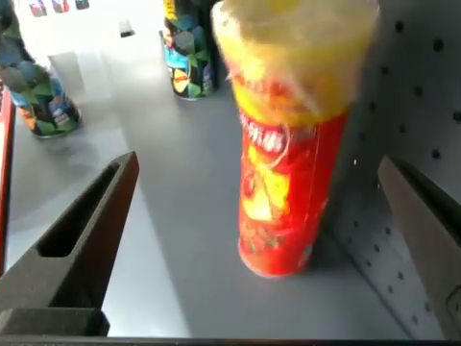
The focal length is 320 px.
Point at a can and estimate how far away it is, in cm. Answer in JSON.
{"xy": [187, 37], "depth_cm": 39.1}
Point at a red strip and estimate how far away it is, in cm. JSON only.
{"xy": [0, 254], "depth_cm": 30.1}
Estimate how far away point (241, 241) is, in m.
0.280
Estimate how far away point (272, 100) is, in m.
0.139
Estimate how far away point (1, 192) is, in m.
0.353
